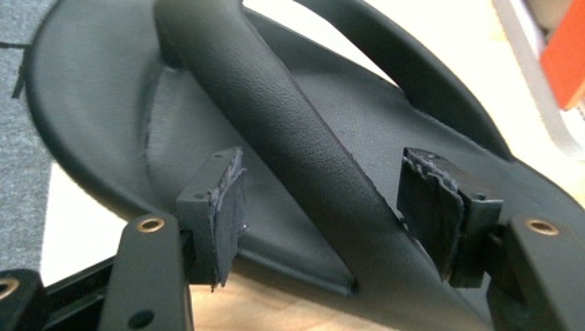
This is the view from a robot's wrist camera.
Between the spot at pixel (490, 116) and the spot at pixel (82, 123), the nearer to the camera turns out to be the spot at pixel (82, 123).
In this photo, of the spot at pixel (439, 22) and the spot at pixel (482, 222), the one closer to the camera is the spot at pixel (482, 222).
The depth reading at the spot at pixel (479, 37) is 0.205 metres.
